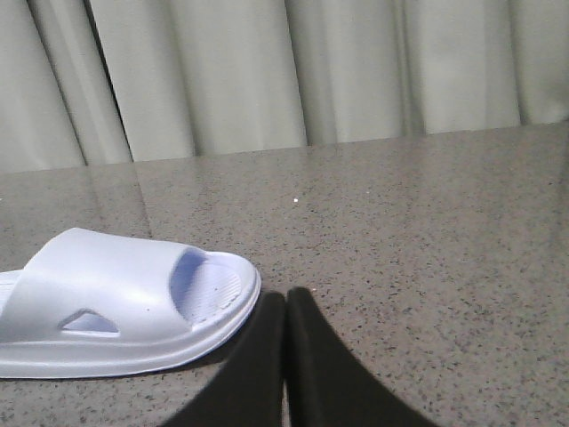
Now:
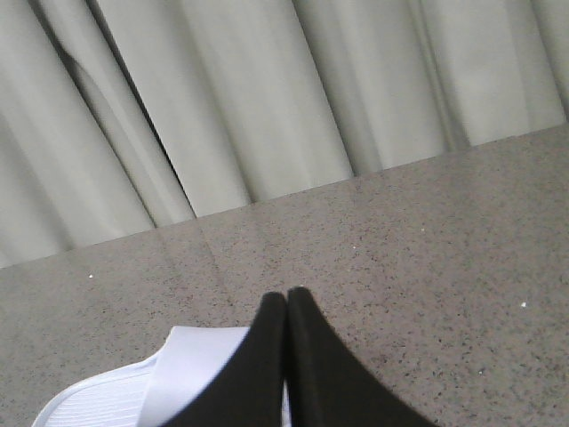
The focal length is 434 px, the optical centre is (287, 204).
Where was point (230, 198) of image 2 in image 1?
[175, 149]
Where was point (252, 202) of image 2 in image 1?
[198, 155]
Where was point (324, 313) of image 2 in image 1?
[252, 250]
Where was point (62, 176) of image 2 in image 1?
out of view
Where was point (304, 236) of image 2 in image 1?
[245, 186]
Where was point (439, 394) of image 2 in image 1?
[359, 327]
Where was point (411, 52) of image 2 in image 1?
[385, 25]
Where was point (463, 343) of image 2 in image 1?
[392, 286]
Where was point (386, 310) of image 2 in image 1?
[317, 253]
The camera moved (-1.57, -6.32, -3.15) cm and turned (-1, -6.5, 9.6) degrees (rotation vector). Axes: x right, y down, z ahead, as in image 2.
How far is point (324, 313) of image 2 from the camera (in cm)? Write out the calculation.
In image 1: (252, 250)
Lens distortion: small
Corrected for the turn = (252, 250) rotated by (1, 6.5, -9.6) degrees = (309, 243)
Disparity in y = 243 - 313 = -70 px
Pixels from centre = 243 - 204 = 39 px
Depth = (focal length * move down - pixels from centre * move ahead) / disparity = (434 * (-6.32) - 39 * (-3.15)) / (-70) = (-2742.88 - (-122.85)) / (-70) = -2620.03 / (-70) = 37.4 cm
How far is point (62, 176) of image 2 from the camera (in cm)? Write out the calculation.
In image 1: out of view, so can't triangulate
Depth by eye: about 73.1 cm
